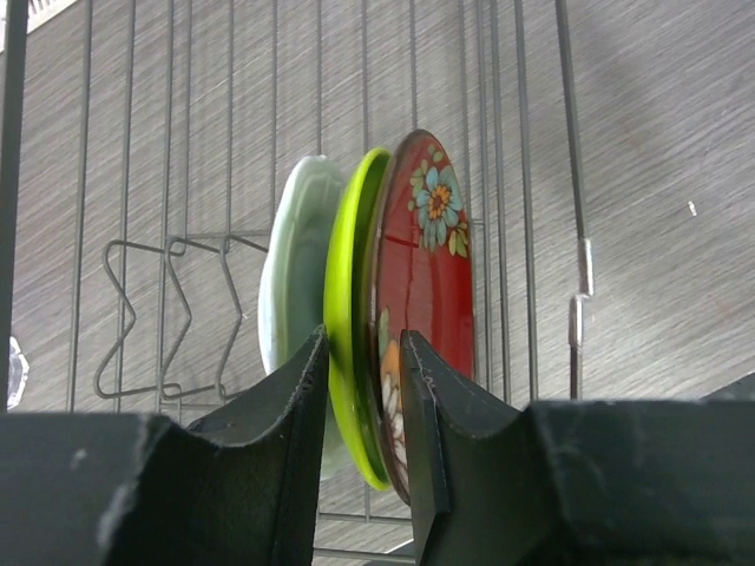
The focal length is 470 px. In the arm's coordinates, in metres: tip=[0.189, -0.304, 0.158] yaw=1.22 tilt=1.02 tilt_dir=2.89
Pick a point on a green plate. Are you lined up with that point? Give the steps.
Green plate: at (349, 256)
Where the gripper would land if lowered straight down: (370, 342)
Offset right in the picture: about -0.007 m
Offset up in the picture: about 0.029 m
Picture right, in the arm's axes = (cos(yaw), sin(yaw)) = (cos(1.22), sin(1.22)) = (0.344, 0.939)
Picture up, in the arm's axes = (-sin(yaw), cos(yaw)) = (-0.939, 0.344)
Move = offset right * picture right + offset up * picture up = -0.007 * (0.344, 0.939) + 0.029 * (-0.939, 0.344) = (-0.030, 0.003) m
New position = tip + move = (0.189, -0.304) + (-0.030, 0.003) = (0.159, -0.301) m
Length of the move = sqrt((-0.030)^2 + 0.003^2) = 0.030 m
Lined up (within 0.02 m)? 0.030 >= 0.02, so no
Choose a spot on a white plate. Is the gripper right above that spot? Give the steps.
White plate: at (291, 285)
Where the gripper would land if lowered straight down: (370, 342)
Offset right in the picture: about -0.027 m
Offset up in the picture: about 0.019 m
Picture right, in the arm's axes = (cos(yaw), sin(yaw)) = (cos(1.22), sin(1.22)) = (0.344, 0.939)
Picture up, in the arm's axes = (-sin(yaw), cos(yaw)) = (-0.939, 0.344)
Move = offset right * picture right + offset up * picture up = -0.027 * (0.344, 0.939) + 0.019 * (-0.939, 0.344) = (-0.027, -0.019) m
New position = tip + move = (0.189, -0.304) + (-0.027, -0.019) = (0.162, -0.323) m
Length of the move = sqrt((-0.027)^2 + (-0.019)^2) = 0.033 m
Lined up (within 0.02 m)? 0.033 >= 0.02, so no
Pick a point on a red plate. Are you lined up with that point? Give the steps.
Red plate: at (422, 265)
Where the gripper would land if lowered straight down: (370, 342)
Offset right in the picture: about 0.015 m
Offset up in the picture: about 0.034 m
Picture right, in the arm's axes = (cos(yaw), sin(yaw)) = (cos(1.22), sin(1.22)) = (0.344, 0.939)
Picture up, in the arm's axes = (-sin(yaw), cos(yaw)) = (-0.939, 0.344)
Move = offset right * picture right + offset up * picture up = 0.015 * (0.344, 0.939) + 0.034 * (-0.939, 0.344) = (-0.027, 0.026) m
New position = tip + move = (0.189, -0.304) + (-0.027, 0.026) = (0.162, -0.278) m
Length of the move = sqrt((-0.027)^2 + 0.026^2) = 0.037 m
Lined up (within 0.02 m)? 0.037 >= 0.02, so no
